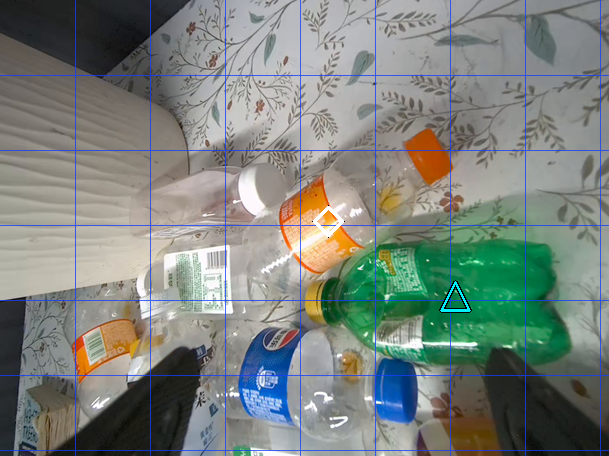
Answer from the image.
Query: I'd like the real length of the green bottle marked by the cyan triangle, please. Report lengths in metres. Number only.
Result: 0.144
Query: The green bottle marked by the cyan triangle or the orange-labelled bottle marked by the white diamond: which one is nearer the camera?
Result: green bottle
